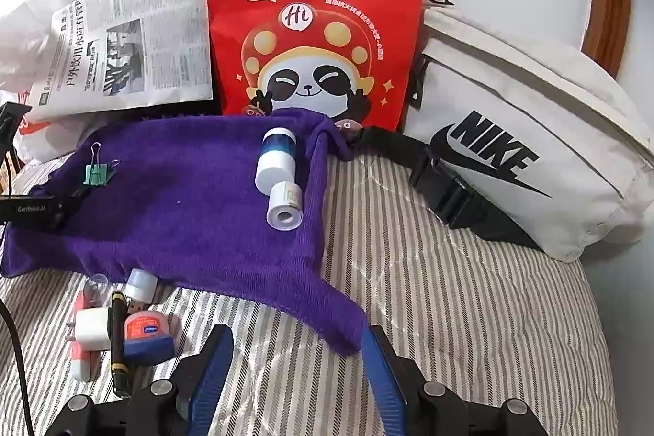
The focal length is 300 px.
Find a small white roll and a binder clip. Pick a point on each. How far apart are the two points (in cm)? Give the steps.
Small white roll: at (285, 208), depth ≈ 22.9 cm
Binder clip: at (95, 175), depth ≈ 29.2 cm
Offset across the image ≈ 24.6 cm
Depth offset = 29.2 - 22.9 = 6.3 cm
Total distance = √(offset across the image² + depth offset²) = √(24.6² + 6.3²) = 25.4 cm
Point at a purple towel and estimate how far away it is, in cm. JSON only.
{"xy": [181, 212], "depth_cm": 26.3}
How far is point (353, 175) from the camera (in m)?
0.302
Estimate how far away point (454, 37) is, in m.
0.200
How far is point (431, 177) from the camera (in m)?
0.260
